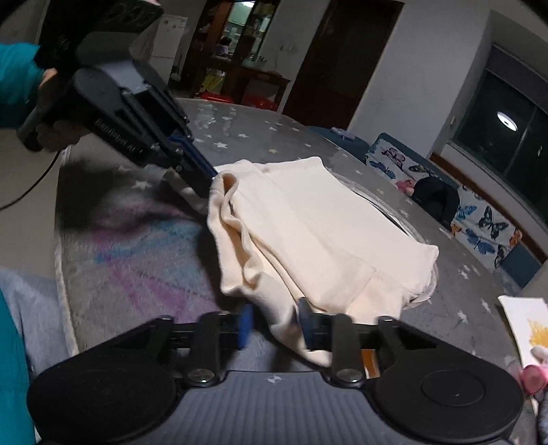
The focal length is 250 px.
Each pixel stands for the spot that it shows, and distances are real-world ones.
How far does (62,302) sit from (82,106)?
121 mm

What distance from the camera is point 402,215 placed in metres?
0.455

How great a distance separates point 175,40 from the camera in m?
3.036

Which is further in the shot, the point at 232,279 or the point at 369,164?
the point at 369,164

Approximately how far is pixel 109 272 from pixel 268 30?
3.552 metres

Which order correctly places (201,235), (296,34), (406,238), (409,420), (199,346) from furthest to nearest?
(296,34) > (406,238) > (201,235) > (199,346) > (409,420)

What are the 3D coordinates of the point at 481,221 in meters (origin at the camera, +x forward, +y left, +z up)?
(1.292, -1.370, 0.127)

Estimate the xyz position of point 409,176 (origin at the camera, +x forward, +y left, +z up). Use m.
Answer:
(1.582, -0.939, 0.456)

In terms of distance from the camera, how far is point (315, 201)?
0.337 metres

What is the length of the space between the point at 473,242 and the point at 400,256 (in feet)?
4.954

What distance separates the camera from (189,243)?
20.2cm

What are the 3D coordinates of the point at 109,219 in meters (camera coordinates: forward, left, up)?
(0.187, 0.144, 0.018)

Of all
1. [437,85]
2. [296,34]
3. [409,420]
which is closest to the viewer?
[409,420]

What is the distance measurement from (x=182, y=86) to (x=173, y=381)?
15.815 ft

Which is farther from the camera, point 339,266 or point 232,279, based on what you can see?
point 339,266

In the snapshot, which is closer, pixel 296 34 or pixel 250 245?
pixel 250 245

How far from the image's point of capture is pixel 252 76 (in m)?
2.305

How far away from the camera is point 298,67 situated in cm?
232.8

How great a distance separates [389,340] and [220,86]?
332.8cm

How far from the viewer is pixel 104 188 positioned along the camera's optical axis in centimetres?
21.4

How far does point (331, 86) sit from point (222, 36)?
266.4 centimetres

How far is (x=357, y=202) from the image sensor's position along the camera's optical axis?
0.397 m

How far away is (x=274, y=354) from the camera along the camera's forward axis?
0.480 feet
